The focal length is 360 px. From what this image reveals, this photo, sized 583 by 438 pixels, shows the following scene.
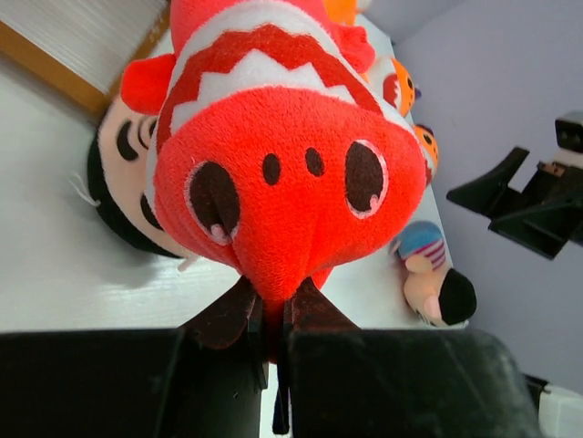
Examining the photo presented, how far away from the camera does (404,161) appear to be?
0.382 feet

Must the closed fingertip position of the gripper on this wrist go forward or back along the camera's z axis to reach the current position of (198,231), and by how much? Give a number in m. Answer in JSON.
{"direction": "back", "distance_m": 0.045}

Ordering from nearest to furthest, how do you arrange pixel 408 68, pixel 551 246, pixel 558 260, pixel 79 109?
pixel 79 109, pixel 551 246, pixel 558 260, pixel 408 68

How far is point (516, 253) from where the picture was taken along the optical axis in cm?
74.1

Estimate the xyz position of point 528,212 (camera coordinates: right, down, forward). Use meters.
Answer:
(0.250, -0.013, 0.377)

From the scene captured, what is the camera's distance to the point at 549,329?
0.705 m

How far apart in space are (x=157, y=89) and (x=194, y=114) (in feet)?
0.234

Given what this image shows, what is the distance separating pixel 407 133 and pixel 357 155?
28 mm

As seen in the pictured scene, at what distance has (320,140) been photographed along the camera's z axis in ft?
0.322

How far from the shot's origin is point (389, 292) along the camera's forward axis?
1.789ft

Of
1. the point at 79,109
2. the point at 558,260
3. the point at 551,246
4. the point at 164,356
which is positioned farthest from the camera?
the point at 558,260

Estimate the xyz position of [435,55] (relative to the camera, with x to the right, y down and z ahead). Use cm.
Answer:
(34.5, -41.1, 86.0)

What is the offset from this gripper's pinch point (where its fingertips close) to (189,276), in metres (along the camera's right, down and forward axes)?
(-0.085, 0.029, 0.159)

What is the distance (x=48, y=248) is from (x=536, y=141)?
33.13 inches

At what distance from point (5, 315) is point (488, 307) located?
83.5cm

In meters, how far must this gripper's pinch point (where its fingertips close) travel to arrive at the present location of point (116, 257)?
0.176

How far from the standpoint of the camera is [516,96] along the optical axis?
0.747 metres

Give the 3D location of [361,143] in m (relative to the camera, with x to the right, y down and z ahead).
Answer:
(0.020, -0.024, 0.106)

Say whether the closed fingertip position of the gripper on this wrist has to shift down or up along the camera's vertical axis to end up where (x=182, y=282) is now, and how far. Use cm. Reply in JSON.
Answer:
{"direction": "down", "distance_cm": 3.3}

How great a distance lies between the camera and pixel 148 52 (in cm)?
29.5

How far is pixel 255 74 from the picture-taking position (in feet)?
0.325

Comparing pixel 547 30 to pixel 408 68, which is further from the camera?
pixel 408 68

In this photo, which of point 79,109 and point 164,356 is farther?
point 79,109

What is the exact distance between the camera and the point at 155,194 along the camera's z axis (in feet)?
0.371

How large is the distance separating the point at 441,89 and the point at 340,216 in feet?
2.890

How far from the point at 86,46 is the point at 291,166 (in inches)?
11.33

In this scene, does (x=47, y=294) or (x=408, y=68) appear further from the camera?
(x=408, y=68)
